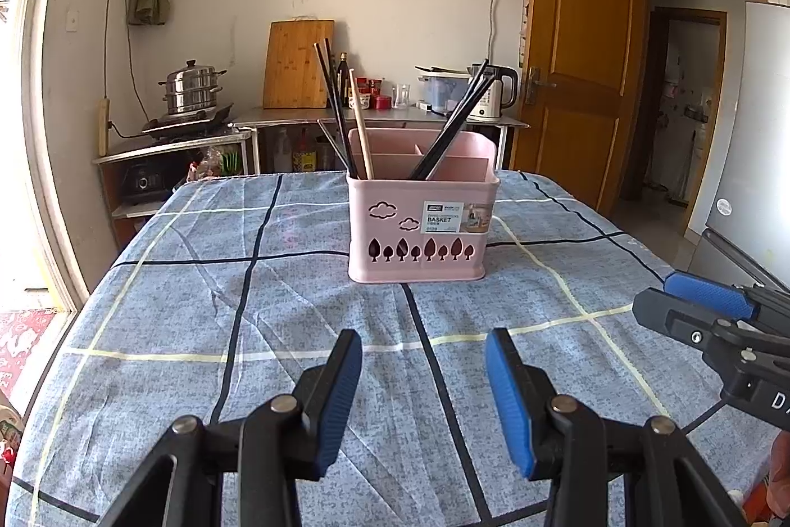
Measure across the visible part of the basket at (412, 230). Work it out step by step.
Actual size ≈ 17.0 cm
Opposite edges: (422, 130), (424, 281)
Apparent size = √((424 - 422)² + (281 - 130)²) = 151 px
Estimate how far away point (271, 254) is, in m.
0.376
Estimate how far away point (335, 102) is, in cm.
28.1
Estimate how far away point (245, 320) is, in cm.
27.7
